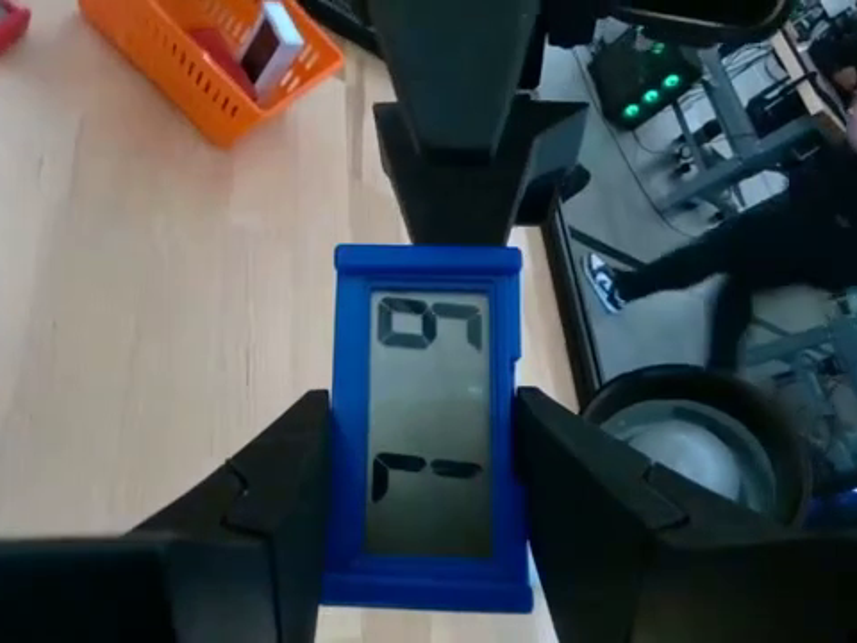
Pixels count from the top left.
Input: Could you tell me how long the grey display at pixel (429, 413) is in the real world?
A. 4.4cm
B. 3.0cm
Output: A
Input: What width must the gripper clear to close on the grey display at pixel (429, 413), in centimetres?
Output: 2.0cm
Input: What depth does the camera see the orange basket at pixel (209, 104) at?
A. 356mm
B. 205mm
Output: A
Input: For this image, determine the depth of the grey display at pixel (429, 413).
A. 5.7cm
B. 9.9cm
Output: B
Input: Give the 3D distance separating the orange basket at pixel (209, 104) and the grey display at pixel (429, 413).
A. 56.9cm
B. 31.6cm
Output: B
